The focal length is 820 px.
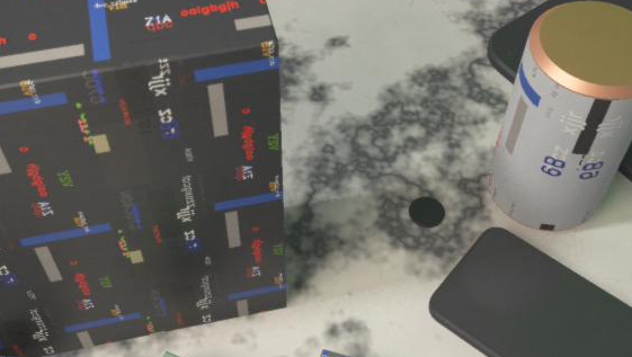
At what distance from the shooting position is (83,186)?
1.067 ft

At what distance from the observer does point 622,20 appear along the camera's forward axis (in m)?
0.409

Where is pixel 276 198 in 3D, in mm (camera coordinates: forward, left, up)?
(363, 17, -9)

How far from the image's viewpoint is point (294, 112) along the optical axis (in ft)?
1.746

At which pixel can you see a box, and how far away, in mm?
[59,143], 302 mm

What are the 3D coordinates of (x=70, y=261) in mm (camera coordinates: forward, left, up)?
(365, 110, -37)

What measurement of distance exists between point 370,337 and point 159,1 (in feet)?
0.731

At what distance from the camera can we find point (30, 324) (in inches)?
15.79

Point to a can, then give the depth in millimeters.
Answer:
(573, 112), 397 millimeters

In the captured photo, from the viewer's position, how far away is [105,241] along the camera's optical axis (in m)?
0.359

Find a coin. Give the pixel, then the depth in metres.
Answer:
[426,212], 0.485 metres

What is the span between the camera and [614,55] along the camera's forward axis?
395 millimetres

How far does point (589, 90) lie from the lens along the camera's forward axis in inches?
15.16

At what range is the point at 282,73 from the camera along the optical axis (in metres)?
0.552
